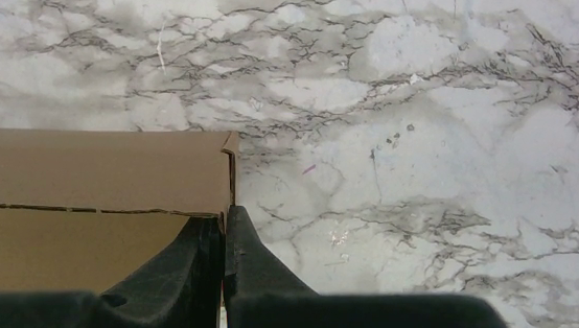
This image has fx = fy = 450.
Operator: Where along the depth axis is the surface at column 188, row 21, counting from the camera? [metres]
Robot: About 0.332 m
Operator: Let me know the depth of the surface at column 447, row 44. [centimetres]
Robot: About 35.5 cm
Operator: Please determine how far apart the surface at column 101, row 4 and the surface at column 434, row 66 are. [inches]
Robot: About 10.1 in
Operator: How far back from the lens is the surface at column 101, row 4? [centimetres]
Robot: About 32.4 cm
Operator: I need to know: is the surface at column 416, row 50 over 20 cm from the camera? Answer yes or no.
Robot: Yes
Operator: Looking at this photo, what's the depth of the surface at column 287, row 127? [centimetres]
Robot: About 35.1 cm
